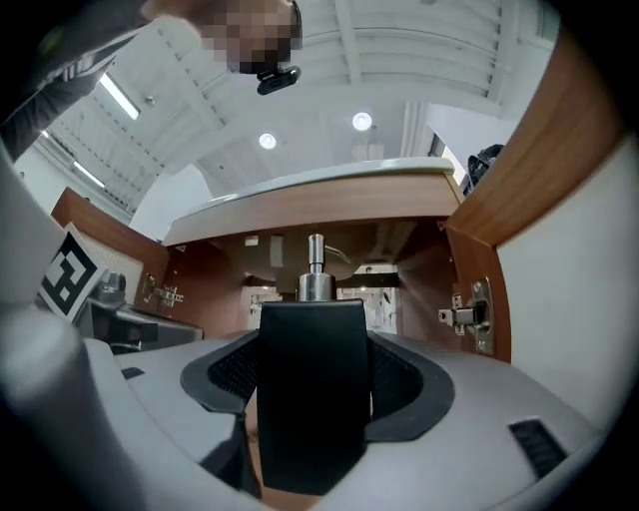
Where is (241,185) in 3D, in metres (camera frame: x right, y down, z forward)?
(-3.442, -3.287, 6.057)

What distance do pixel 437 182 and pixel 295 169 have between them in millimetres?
6119

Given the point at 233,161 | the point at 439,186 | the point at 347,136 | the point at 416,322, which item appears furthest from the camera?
the point at 233,161

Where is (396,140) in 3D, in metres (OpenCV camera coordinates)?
(2.382, -3.510, 3.537)

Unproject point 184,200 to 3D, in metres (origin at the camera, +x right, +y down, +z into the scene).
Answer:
(-3.247, -1.407, 2.859)

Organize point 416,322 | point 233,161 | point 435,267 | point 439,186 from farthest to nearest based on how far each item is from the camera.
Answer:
point 233,161 → point 416,322 → point 435,267 → point 439,186

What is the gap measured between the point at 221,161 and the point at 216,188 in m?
1.63

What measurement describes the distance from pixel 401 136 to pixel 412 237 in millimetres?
5189

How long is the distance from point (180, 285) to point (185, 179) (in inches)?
168.83

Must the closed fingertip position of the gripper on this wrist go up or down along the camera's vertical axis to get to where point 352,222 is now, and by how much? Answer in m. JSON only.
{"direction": "up", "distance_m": 0.091}

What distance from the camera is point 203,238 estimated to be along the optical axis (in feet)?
0.70

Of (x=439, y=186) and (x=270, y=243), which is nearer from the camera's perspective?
(x=439, y=186)

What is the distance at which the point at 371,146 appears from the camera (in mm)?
3951

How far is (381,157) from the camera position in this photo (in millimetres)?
4212

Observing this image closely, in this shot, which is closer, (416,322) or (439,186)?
(439,186)

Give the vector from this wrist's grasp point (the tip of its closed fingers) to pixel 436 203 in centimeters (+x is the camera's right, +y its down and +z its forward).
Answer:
(14.0, -11.4, 3.0)

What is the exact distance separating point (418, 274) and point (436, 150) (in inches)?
192.82

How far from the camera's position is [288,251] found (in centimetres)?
27.0

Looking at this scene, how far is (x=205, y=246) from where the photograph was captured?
39.1 cm

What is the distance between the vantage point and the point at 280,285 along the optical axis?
0.32m

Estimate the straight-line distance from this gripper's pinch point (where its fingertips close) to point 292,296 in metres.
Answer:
0.22

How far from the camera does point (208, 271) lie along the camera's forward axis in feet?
1.30

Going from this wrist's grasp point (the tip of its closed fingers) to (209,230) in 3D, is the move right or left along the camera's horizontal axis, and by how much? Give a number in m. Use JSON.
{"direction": "left", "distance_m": 0.171}

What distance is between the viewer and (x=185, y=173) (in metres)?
2.72

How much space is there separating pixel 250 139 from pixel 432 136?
5.58 metres

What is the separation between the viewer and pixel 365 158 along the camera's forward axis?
4394 mm

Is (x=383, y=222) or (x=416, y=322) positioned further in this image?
(x=416, y=322)
